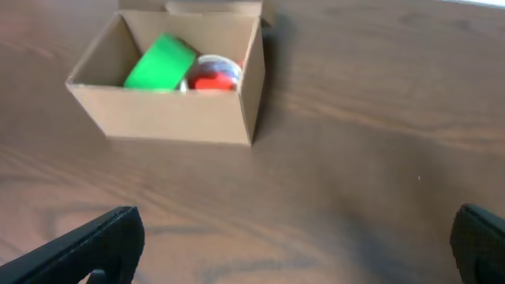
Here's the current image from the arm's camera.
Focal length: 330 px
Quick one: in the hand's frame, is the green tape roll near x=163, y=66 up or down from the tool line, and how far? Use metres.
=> 0.046 down
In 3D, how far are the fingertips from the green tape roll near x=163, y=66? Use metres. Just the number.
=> 0.360
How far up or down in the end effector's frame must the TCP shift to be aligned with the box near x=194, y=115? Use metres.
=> 0.084 down
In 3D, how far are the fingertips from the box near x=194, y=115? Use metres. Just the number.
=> 0.291
